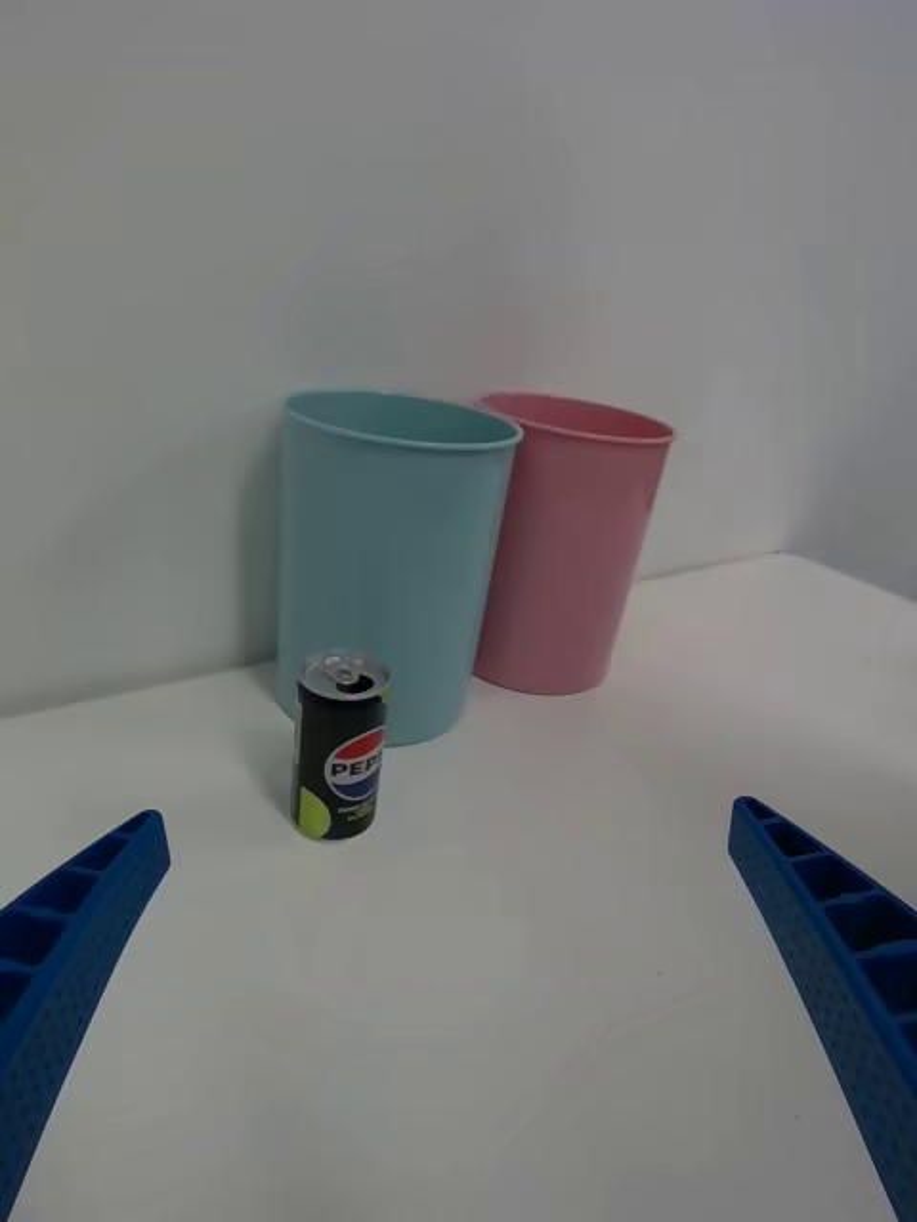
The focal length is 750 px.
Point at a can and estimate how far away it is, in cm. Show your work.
Location: (342, 711)
Edge pixels: (333, 838), (345, 651)
Size in pixels = √((345 − 333)² + (838 − 651)²) = 187 px
True size ≈ 11.0 cm
Depth = focal length × true size / size in pixels = 750 × 11.0 / 187 = 44.1 cm
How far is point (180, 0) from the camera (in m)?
0.412
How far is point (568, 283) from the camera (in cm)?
64.0
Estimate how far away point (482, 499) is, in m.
0.481
